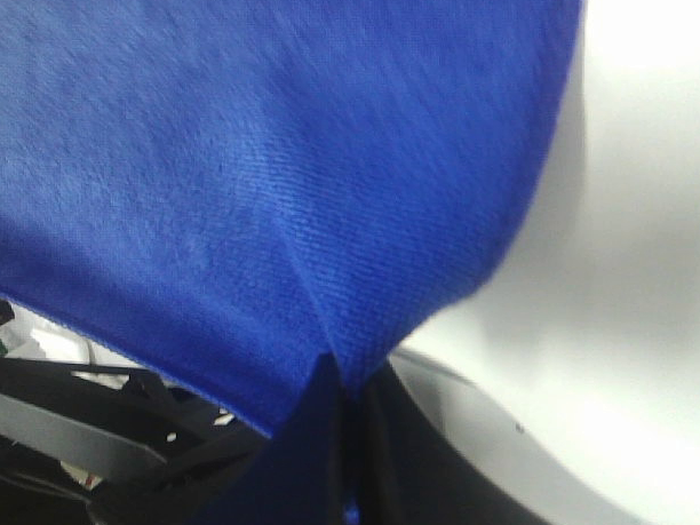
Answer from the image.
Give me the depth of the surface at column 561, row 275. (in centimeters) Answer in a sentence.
Measured from the camera, the surface at column 561, row 275 is 13.2 cm away.
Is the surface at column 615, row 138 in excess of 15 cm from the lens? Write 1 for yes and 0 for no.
0
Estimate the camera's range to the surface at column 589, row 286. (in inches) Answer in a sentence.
Seen from the camera, the surface at column 589, row 286 lies at a depth of 5.1 in.
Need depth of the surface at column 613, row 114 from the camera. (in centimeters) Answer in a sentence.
From where the picture was taken, the surface at column 613, row 114 is about 10.9 cm away.
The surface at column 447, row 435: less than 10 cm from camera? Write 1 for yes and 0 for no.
0
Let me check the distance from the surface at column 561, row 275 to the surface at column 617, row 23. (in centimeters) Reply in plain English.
Straight-line distance, the surface at column 561, row 275 to the surface at column 617, row 23: 5.4 cm.
